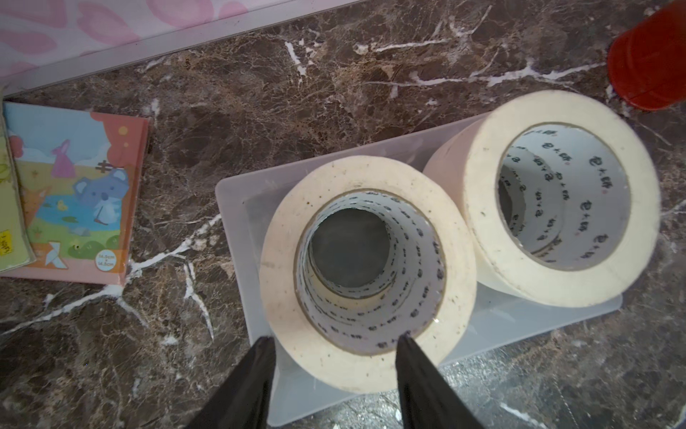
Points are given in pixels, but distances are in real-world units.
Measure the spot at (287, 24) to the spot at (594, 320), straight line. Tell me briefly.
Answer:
Close to 42.7 cm.
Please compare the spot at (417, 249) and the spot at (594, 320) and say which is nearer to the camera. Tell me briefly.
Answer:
Looks like the spot at (417, 249).
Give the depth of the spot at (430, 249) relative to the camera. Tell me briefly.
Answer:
Somewhere near 13.8 cm.
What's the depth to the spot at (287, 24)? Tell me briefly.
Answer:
Maybe 25.2 cm.
